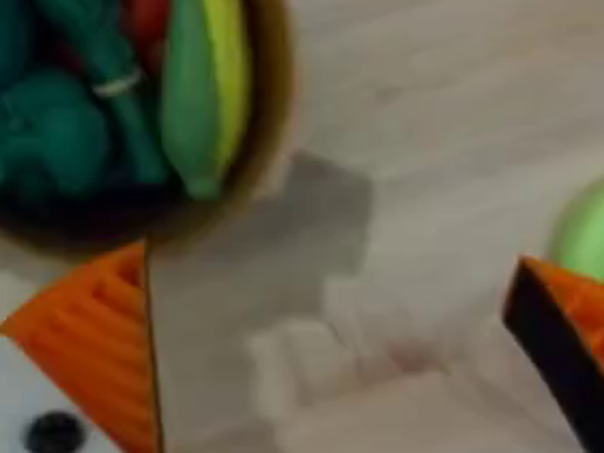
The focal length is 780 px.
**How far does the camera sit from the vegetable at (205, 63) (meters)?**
0.285 meters, roughly.

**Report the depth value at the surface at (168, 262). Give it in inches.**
Estimated at 15.0 inches.

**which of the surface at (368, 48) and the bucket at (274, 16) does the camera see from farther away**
The surface at (368, 48).

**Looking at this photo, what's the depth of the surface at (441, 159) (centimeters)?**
Roughly 41.6 centimeters from the viewpoint.

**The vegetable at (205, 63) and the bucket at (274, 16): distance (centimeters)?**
Around 3.5 centimeters.

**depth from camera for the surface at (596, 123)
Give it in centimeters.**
Looks like 43.8 centimeters.

